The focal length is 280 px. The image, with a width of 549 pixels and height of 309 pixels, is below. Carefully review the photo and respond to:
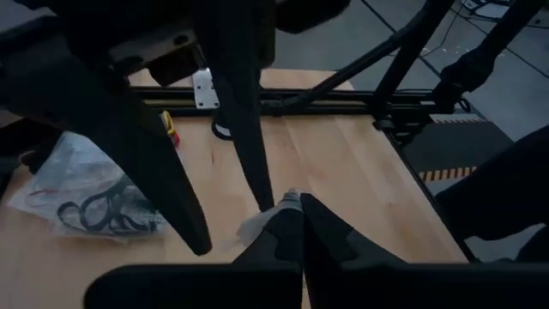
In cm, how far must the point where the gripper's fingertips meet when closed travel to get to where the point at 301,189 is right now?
40.8

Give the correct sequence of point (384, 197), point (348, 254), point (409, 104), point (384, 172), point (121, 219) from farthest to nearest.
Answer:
point (409, 104), point (384, 172), point (384, 197), point (121, 219), point (348, 254)

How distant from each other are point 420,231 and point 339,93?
1.237 feet

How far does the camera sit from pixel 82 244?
14.69 inches

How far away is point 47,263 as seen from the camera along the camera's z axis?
0.35 metres

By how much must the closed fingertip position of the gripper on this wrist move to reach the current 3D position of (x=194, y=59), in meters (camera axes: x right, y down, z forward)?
(-0.052, -0.069, 0.032)

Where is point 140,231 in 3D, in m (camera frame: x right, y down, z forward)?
(-0.186, 0.102, 0.378)

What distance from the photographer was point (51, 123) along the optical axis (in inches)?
3.89

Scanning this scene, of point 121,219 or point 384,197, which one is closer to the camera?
point 121,219

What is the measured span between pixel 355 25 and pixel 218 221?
3.10m

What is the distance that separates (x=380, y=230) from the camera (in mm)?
492

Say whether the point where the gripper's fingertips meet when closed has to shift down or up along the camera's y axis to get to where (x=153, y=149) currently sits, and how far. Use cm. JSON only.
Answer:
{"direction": "up", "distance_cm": 2.2}

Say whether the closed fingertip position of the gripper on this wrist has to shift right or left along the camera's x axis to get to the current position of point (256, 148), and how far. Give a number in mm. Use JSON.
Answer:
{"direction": "left", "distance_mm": 17}

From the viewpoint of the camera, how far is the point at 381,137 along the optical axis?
0.67 metres

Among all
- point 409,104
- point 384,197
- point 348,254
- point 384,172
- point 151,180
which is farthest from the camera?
point 409,104

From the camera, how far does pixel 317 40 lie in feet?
8.30

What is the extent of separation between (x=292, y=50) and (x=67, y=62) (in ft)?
7.91

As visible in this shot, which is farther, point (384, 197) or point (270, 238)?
point (384, 197)

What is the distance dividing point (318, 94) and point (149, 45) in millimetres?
539

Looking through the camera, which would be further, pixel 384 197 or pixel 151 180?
pixel 384 197

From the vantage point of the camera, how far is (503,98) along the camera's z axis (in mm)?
2479

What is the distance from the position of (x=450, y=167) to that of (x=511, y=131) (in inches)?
35.10

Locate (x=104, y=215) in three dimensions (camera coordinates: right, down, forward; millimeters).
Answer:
(-235, 79, 376)

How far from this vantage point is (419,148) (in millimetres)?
1786

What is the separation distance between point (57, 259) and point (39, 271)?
0.02 meters

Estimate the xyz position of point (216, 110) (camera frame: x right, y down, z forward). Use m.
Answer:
(-0.121, -0.095, 0.564)

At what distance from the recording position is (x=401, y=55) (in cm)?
59.3
